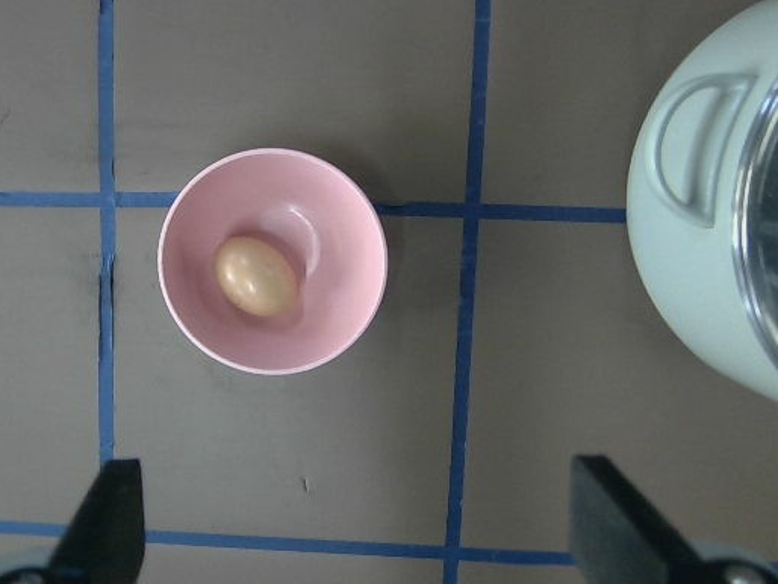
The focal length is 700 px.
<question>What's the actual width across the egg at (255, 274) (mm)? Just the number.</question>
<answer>59</answer>
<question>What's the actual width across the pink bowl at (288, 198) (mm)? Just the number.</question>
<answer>133</answer>
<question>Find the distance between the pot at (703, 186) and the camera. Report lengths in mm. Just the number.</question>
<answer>326</answer>
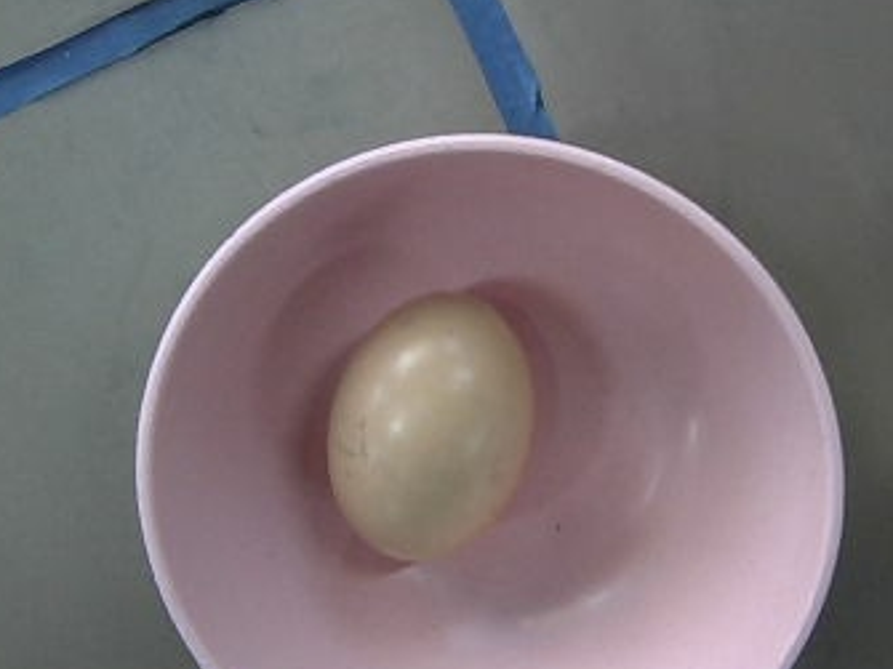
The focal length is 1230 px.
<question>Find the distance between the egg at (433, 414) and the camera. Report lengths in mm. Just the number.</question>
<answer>254</answer>
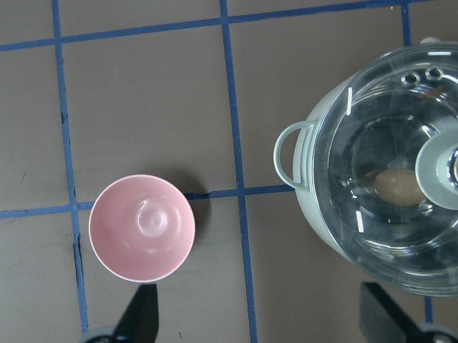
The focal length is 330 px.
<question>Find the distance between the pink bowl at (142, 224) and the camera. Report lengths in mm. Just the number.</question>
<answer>459</answer>
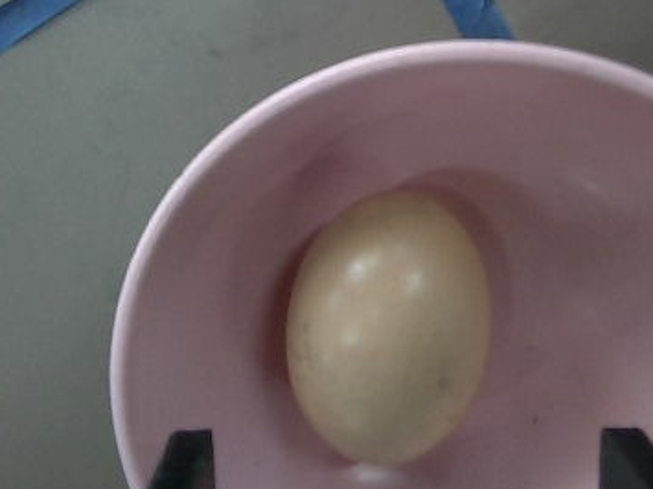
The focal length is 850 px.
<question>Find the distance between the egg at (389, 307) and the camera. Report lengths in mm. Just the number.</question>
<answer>170</answer>
